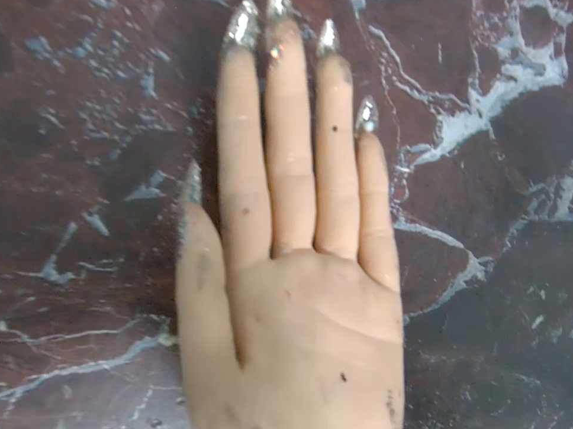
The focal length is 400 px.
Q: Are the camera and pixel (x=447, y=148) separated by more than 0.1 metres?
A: yes
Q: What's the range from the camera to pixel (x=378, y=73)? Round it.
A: Looks like 0.19 metres.
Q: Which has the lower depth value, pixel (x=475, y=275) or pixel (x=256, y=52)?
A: It's pixel (x=256, y=52).
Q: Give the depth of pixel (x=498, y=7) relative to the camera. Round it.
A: About 0.23 metres.
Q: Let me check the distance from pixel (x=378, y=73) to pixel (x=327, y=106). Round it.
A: Roughly 0.05 metres.
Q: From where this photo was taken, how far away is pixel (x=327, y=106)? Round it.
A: 0.15 metres from the camera.
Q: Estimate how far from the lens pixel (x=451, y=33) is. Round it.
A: Estimated at 0.21 metres.
